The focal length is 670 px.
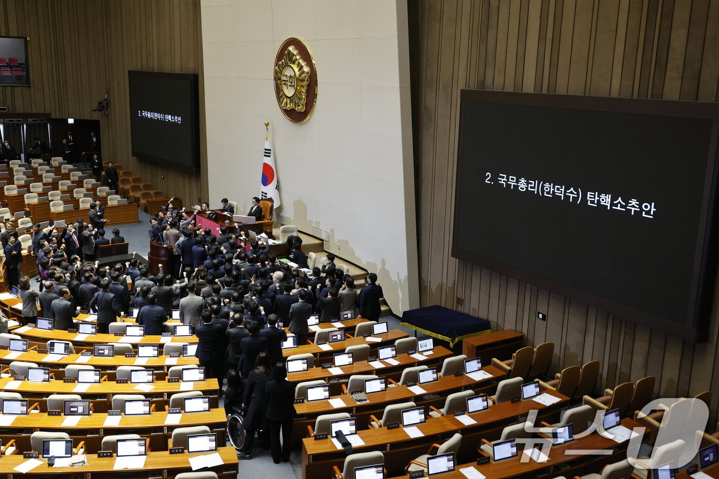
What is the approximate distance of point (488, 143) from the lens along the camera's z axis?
33.9 feet

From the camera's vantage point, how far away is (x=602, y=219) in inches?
342

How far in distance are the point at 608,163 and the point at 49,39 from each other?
20.9 metres

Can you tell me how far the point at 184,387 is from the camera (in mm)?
7730

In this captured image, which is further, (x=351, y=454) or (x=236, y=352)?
(x=236, y=352)

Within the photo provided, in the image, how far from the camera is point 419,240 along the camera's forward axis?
1230cm

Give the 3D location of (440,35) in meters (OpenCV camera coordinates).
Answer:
(1.38, -3.45, 11.32)

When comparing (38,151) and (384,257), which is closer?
(384,257)

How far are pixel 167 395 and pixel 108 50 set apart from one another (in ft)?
59.4

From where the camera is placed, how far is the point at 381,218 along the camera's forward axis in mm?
12570

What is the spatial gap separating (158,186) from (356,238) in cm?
995

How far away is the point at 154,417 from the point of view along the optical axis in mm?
7016

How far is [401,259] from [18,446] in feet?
23.3

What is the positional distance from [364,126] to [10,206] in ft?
37.1

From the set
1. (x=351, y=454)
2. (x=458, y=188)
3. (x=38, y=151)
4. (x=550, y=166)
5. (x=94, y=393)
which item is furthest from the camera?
(x=38, y=151)

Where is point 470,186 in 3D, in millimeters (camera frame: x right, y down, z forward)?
(1788, -851, 10758)

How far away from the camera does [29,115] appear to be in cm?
2312

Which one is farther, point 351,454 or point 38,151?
point 38,151

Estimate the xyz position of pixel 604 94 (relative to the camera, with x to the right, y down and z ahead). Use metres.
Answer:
(3.18, -1.89, 8.70)

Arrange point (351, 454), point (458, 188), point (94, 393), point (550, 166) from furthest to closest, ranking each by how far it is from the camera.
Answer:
point (458, 188)
point (550, 166)
point (94, 393)
point (351, 454)

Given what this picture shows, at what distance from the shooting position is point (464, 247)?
11078 millimetres

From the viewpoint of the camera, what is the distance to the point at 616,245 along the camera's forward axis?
28.0 feet

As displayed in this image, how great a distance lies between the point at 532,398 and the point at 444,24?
6.42 m
